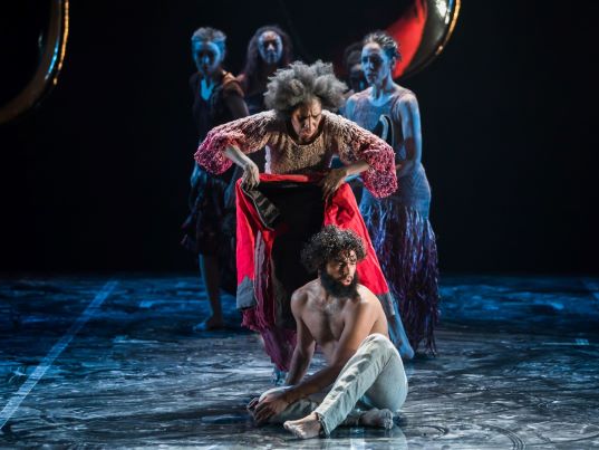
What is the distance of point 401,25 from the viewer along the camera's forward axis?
56.9 feet

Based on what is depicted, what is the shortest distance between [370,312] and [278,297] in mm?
1269

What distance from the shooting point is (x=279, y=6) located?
19.9 metres

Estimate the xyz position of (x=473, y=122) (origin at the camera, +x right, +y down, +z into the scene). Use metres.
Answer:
(1.33, -0.79, 20.27)

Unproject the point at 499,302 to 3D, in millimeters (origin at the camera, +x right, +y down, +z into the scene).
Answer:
(1335, 514, 17706)

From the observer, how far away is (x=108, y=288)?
19.0m

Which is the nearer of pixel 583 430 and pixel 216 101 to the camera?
pixel 583 430

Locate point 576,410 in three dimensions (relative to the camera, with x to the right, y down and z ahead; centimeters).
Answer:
(113, 76, 1082)

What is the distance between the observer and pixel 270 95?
11.1 m

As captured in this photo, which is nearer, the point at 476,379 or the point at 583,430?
the point at 583,430

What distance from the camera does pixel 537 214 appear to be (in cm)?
2049

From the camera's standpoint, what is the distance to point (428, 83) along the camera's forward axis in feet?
66.2

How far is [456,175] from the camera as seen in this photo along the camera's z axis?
20.4 meters

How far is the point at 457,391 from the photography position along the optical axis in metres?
11.7

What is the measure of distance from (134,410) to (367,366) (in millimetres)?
1467

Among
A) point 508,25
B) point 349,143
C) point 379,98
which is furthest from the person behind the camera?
point 508,25

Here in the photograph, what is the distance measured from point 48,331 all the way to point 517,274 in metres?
6.30

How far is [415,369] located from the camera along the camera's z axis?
42.1 ft

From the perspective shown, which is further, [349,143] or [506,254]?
[506,254]

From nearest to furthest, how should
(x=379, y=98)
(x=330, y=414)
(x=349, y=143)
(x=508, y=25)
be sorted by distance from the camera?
(x=330, y=414) → (x=349, y=143) → (x=379, y=98) → (x=508, y=25)

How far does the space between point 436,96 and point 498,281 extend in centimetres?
155

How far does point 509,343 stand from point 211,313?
2567 millimetres

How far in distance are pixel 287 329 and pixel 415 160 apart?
6.36ft
